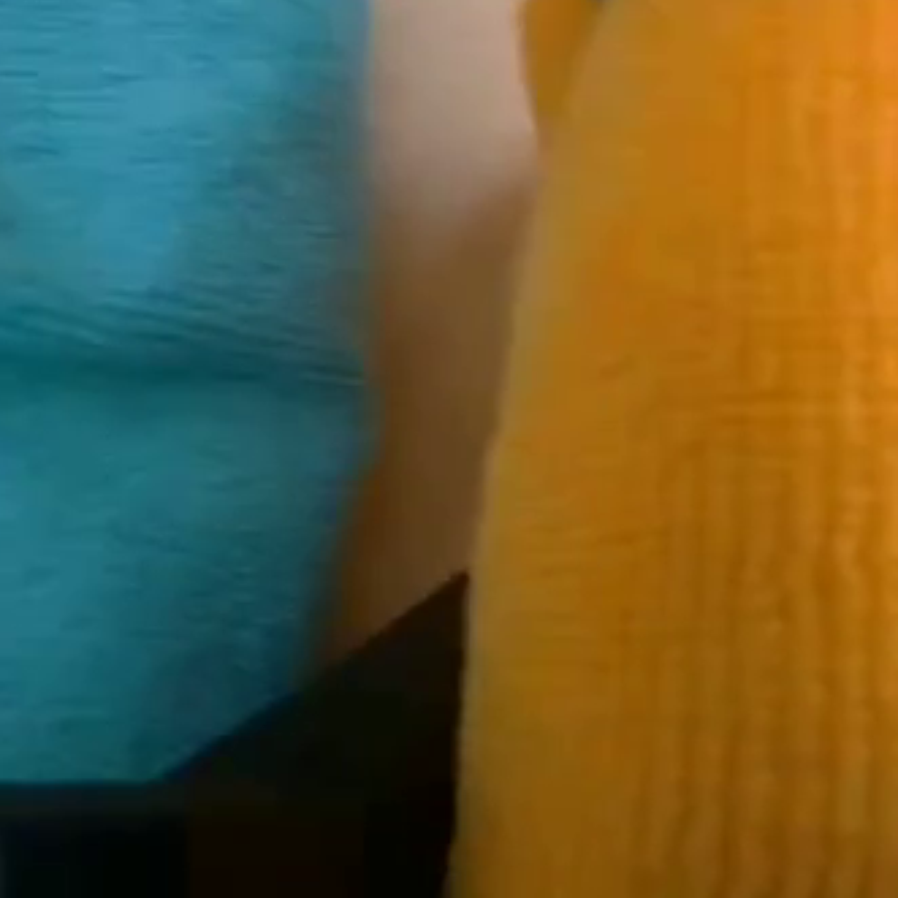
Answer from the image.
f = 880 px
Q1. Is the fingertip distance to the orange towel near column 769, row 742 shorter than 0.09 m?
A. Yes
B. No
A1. A

